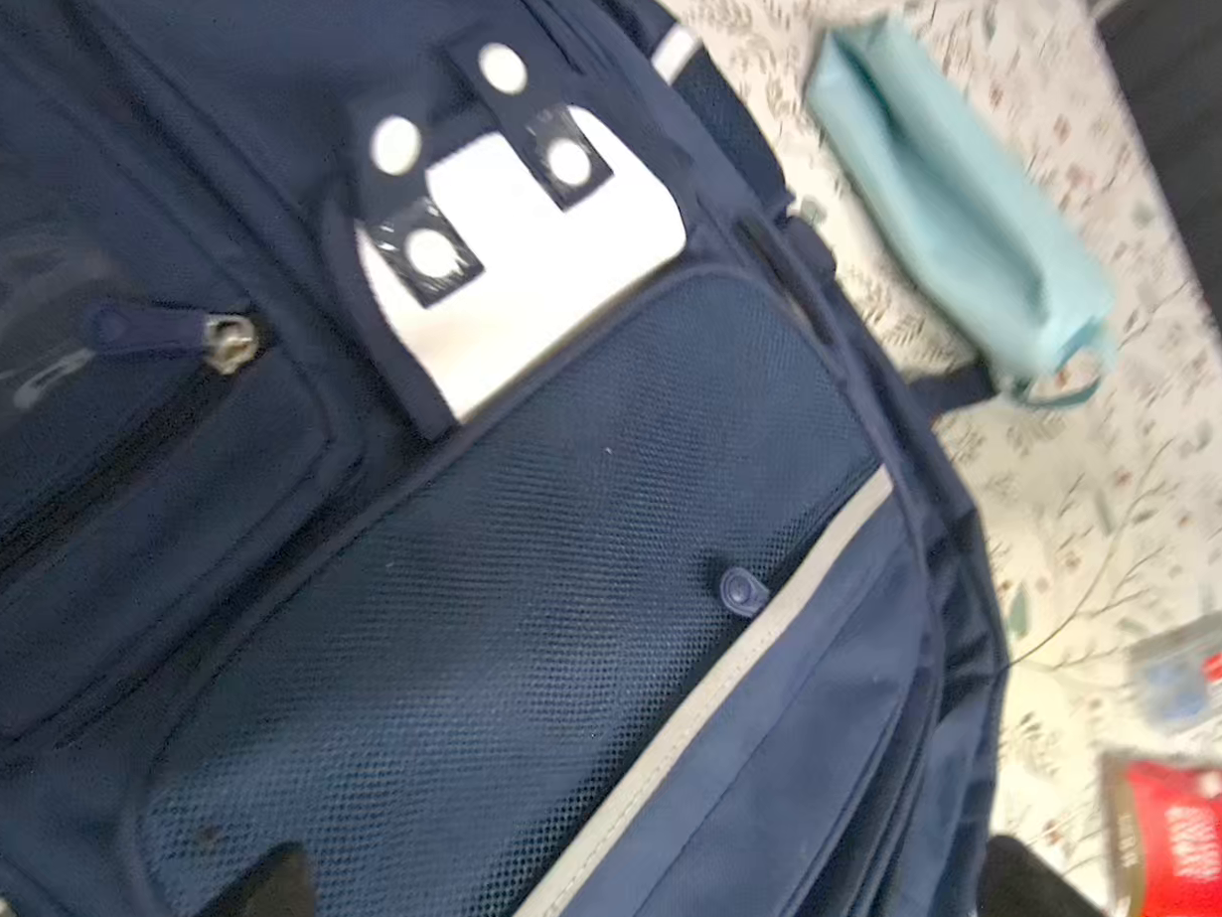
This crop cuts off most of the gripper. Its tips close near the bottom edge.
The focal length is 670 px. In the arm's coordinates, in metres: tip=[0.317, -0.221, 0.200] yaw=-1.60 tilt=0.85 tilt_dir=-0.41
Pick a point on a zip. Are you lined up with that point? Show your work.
Zip: pixel (126, 331)
Going straight down, the gripper lands at: (495, 808)
Offset right in the picture ≈ -0.098 m
Offset up in the picture ≈ 0.106 m
Picture right, in the arm's axes = (cos(yaw), sin(yaw)) = (cos(-1.60), sin(-1.60)) = (-0.029, -1.000)
Picture up, in the arm's axes = (-sin(yaw), cos(yaw)) = (1.000, -0.029)
Move = offset right × picture right + offset up × picture up = -0.098 × (-0.029, -1.000) + 0.106 × (1.000, -0.029) = (0.109, 0.095) m
New position = tip + move = (0.317, -0.221) + (0.109, 0.095) = (0.426, -0.126) m
Length of the move = √(0.109² + 0.095²) = 0.145 m
Lined up (within 0.02 m)? 0.145 ≥ 0.02, so no
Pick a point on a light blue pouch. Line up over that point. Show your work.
Light blue pouch: pixel (988, 248)
Going straight down, the gripper lands at: (495, 808)
Offset right in the picture ≈ 0.272 m
Offset up in the picture ≈ 0.257 m
Picture right, in the arm's axes = (cos(yaw), sin(yaw)) = (cos(-1.60), sin(-1.60)) = (-0.029, -1.000)
Picture up, in the arm's axes = (-sin(yaw), cos(yaw)) = (1.000, -0.029)
Move = offset right × picture right + offset up × picture up = 0.272 × (-0.029, -1.000) + 0.257 × (1.000, -0.029) = (0.249, -0.279) m
New position = tip + move = (0.317, -0.221) + (0.249, -0.279) = (0.566, -0.500) m
Length of the move = √(0.249² + (-0.279)²) = 0.374 m
Already lined up (within 0.02 m)? 0.374 ≥ 0.02, so no
